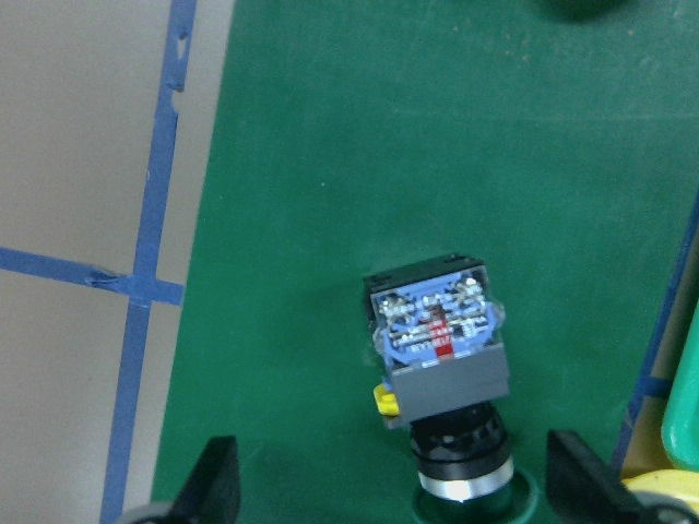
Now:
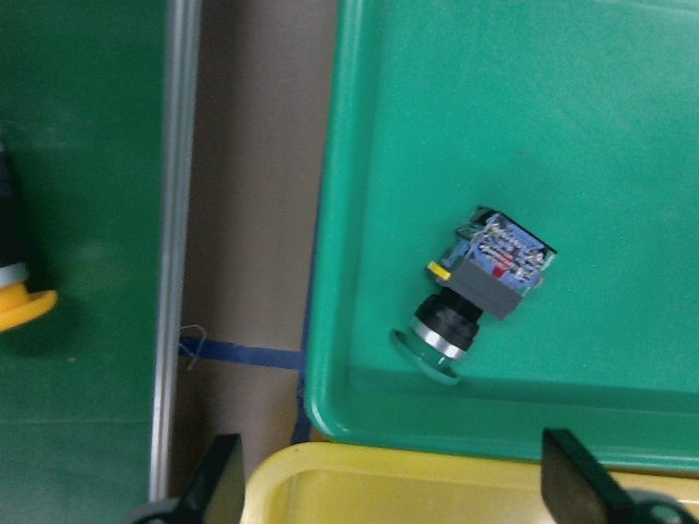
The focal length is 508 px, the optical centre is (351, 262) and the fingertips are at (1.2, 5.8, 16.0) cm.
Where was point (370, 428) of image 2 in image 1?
out of view
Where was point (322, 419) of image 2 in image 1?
[682, 450]
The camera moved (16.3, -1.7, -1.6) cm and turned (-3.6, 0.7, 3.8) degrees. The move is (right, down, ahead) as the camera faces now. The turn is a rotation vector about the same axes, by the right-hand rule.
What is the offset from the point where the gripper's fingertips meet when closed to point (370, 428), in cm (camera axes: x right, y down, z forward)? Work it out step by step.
Same point in image 1: out of view, so can't triangulate
Depth by eye: about 24.1 cm
Right of the camera = (x - centre x) * depth / focal length = (370 - 351) * 24.1 / 508 = 0.9 cm
Down from the camera = (y - centre y) * depth / focal length = (428 - 262) * 24.1 / 508 = 7.9 cm
Offset = (right, down, depth) - fingertips = (0.9, 7.9, 24.1) - (1.2, 5.8, 16.0) = (-0.3, 2.1, 8.1) cm
Would the fingertips close on that exact spot? no
